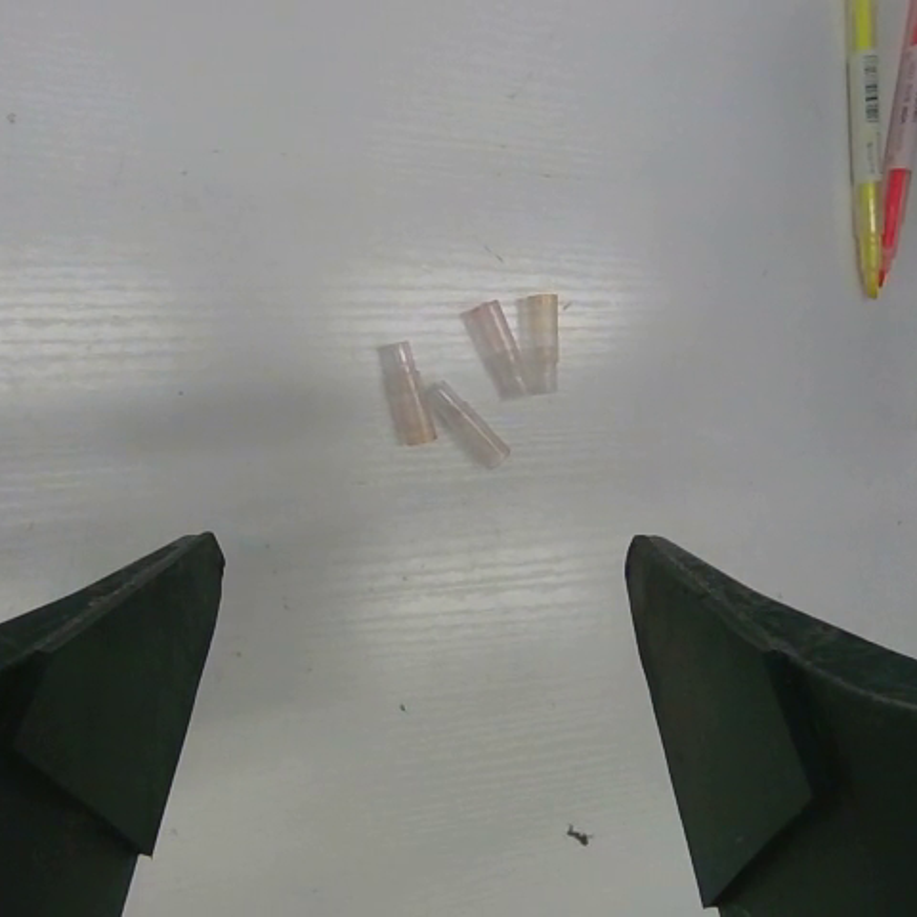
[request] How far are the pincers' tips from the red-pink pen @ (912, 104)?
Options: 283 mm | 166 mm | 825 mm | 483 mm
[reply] 283 mm
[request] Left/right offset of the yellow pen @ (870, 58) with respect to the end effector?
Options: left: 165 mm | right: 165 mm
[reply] right: 165 mm
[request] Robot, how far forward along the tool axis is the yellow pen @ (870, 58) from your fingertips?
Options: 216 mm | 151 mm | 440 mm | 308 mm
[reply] 216 mm
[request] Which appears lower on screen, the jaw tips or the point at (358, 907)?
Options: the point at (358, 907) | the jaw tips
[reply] the point at (358, 907)
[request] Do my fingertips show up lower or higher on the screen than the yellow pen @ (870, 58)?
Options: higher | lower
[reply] lower
